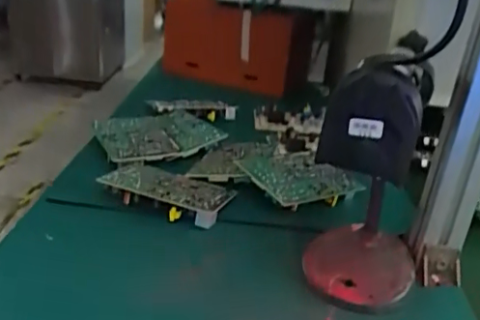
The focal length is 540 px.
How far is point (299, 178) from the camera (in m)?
0.676
